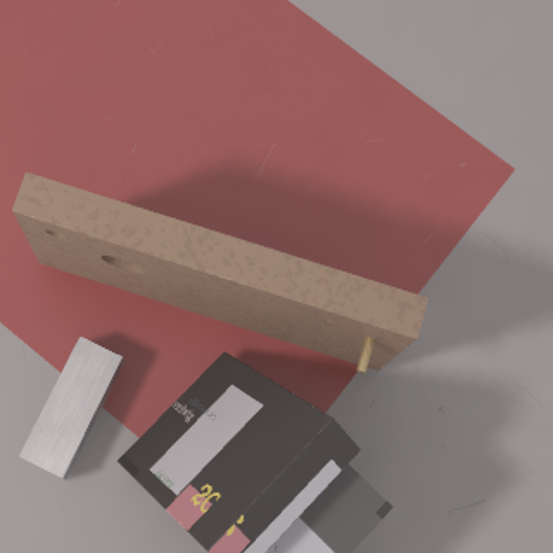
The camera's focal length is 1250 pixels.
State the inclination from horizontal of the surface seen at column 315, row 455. 32°
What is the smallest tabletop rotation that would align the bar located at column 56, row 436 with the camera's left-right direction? 65°
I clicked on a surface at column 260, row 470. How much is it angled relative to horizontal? 58°
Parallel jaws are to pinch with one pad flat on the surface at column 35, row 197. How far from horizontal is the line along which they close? 90°
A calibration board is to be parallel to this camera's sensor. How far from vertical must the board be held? 78°
